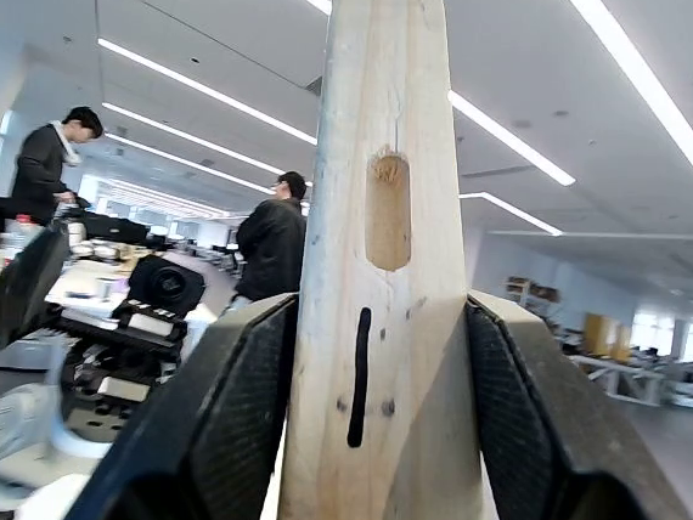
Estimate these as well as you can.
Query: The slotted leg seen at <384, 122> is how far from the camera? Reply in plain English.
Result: Estimated at 10.6 centimeters.
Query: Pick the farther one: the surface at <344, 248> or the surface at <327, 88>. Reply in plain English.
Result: The surface at <327, 88> is further away.
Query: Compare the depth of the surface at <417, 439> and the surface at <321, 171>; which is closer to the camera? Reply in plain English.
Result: Looks like the surface at <417, 439>.
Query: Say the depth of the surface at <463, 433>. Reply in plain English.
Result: 7.5 centimeters or so.
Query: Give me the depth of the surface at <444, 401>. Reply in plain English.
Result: Close to 7.7 centimeters.
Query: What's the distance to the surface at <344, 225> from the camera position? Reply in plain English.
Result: Approximately 9.4 centimeters.
